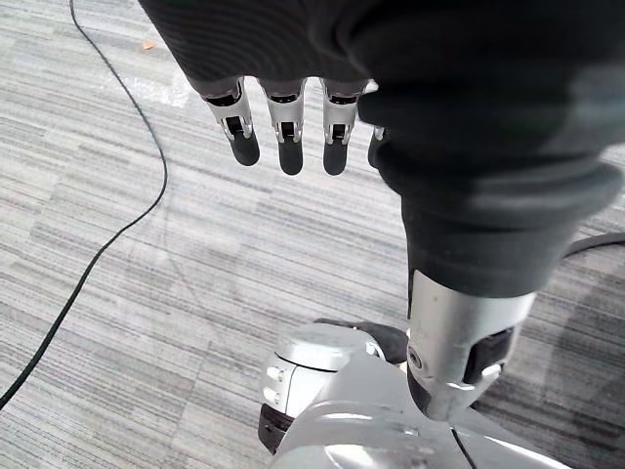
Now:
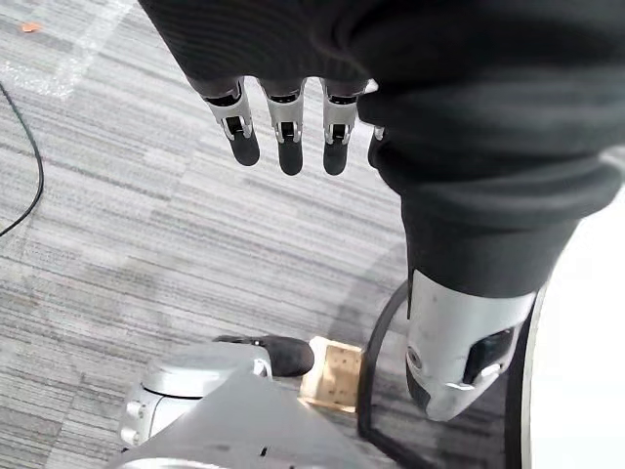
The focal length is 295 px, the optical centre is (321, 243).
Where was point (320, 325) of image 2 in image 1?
hidden
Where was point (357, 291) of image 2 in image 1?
hidden
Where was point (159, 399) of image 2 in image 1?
[294, 367]
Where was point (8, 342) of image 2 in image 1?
[153, 312]
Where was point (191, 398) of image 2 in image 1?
[321, 370]
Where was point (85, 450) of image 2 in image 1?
[212, 406]
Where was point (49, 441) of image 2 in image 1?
[185, 395]
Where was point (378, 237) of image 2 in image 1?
hidden
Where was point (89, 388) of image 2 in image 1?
[214, 354]
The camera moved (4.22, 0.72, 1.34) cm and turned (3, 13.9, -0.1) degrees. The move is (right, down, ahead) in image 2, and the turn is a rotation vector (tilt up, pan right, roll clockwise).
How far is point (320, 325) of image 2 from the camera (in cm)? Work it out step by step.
In image 1: hidden, so can't triangulate
Depth ≈ 57.3 cm
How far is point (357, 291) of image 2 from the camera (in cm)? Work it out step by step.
In image 1: hidden, so can't triangulate
Depth ≈ 60.7 cm
